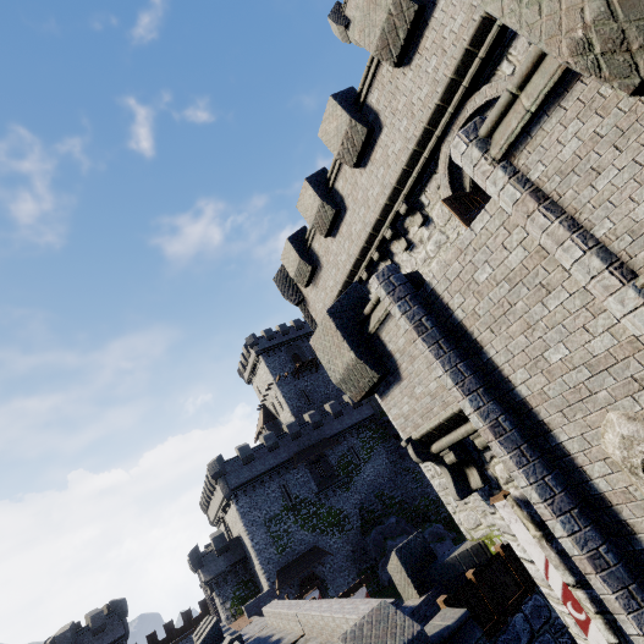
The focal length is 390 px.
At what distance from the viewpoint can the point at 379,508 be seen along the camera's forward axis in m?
43.8

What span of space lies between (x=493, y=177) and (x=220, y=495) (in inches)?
1785

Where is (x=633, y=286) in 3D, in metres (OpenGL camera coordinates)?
(3.18, 0.37, -4.08)

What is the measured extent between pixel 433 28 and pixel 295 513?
4246cm

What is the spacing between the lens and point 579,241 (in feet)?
14.2

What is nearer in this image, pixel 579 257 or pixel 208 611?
pixel 579 257

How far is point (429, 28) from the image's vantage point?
345 inches

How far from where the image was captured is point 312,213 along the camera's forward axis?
1401 centimetres

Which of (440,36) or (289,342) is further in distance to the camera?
(289,342)

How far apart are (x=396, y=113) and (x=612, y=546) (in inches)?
394

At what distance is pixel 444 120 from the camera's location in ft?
30.4

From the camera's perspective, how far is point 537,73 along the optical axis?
14.0 ft

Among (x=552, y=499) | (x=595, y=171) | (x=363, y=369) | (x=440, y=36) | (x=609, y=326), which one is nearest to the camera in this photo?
(x=595, y=171)

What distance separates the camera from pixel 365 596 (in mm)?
21853

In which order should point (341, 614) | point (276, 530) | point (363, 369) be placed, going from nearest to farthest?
point (363, 369) < point (341, 614) < point (276, 530)

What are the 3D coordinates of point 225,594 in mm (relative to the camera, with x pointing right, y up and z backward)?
(-9898, -27715, -41022)

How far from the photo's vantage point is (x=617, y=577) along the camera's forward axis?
537 centimetres

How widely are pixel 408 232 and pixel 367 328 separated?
4.79 m

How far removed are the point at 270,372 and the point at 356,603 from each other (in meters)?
41.8

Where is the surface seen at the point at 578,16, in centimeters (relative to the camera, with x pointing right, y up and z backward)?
(220, 262, -329)

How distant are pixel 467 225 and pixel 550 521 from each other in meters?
6.26

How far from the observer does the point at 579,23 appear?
3.30 meters

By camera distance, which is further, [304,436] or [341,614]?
[304,436]
